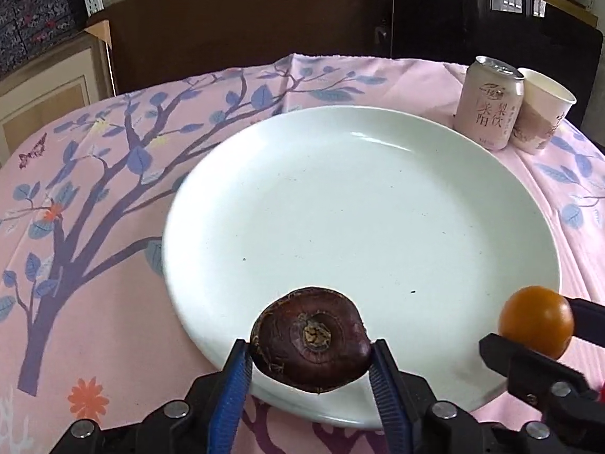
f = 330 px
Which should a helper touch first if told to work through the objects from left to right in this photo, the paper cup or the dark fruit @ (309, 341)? the dark fruit
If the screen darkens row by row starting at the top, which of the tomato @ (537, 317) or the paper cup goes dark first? the paper cup
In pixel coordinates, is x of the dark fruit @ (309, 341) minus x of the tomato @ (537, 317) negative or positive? negative
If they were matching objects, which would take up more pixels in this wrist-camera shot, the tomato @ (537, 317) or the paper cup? the tomato
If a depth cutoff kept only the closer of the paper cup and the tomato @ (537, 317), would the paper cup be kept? no
